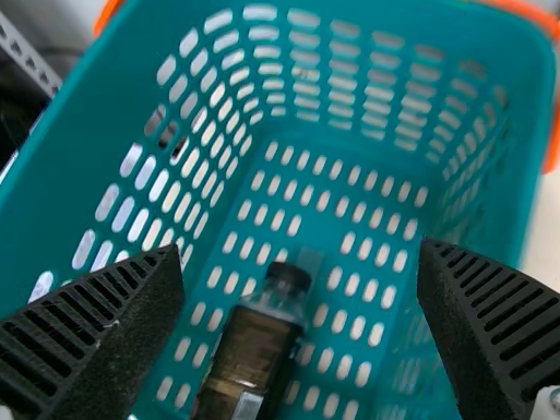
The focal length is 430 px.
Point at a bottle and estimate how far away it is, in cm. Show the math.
Pixel: (245, 384)
Endpoints: (215, 353), (288, 380)
Size in pixels = √((288 − 215)² + (380 − 353)²) = 78 px
Actual size ≈ 6.0 cm
Depth = focal length × actual size / size in pixels = 430 × 6.0 / 78 = 33.1 cm
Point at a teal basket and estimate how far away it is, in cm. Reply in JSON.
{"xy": [245, 133], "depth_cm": 43.1}
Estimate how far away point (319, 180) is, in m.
0.44
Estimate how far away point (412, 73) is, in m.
0.33
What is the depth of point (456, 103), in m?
0.33
